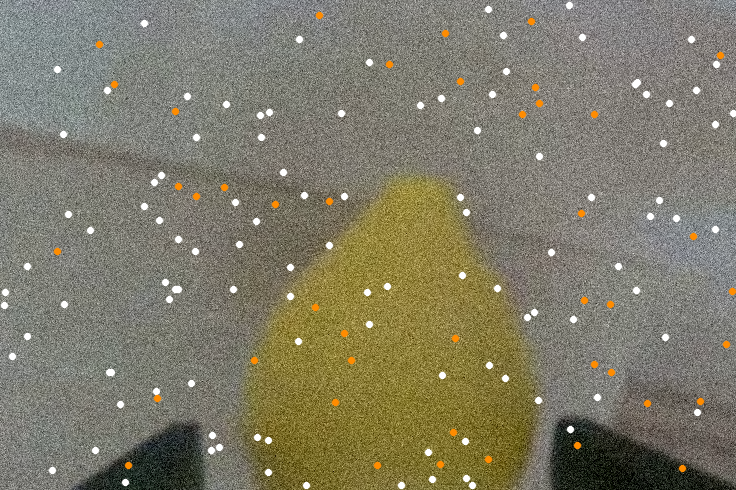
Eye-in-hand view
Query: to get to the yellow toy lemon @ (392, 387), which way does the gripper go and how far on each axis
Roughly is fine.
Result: right by 0 millimeters, up by 14 millimeters, back by 9 millimeters
